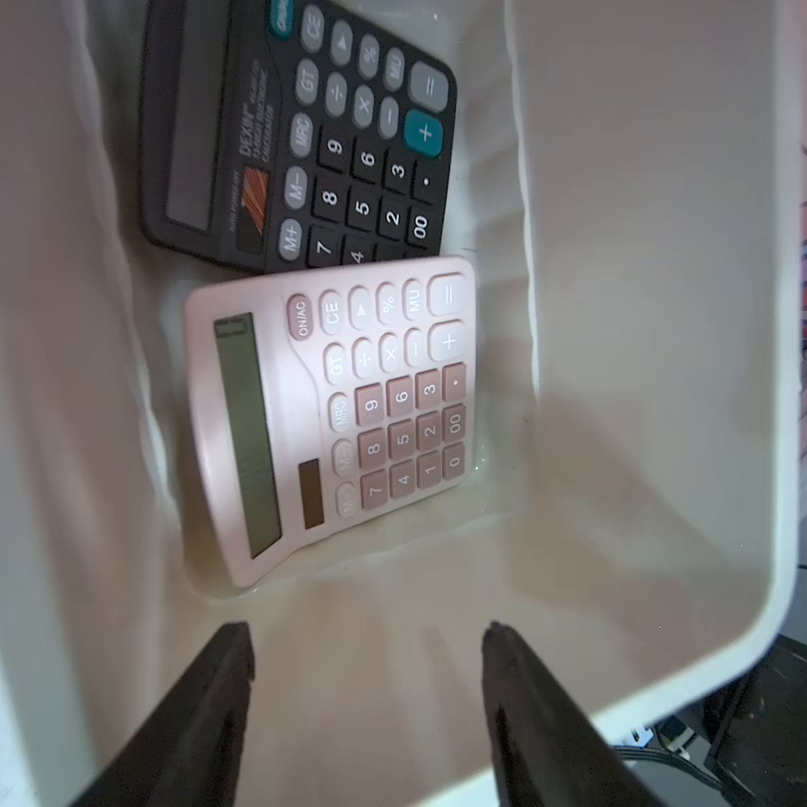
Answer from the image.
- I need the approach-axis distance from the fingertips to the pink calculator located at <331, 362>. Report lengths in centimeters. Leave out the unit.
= 12.1
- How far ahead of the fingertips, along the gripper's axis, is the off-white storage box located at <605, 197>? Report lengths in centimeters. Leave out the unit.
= 15.1
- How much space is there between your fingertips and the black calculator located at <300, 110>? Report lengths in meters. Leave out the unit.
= 0.194
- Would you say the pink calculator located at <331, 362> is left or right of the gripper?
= left
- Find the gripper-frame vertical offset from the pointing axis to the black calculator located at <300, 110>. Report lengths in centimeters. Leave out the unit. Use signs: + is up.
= 10.3
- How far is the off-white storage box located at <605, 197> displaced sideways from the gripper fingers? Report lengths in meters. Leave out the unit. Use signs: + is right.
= 0.106
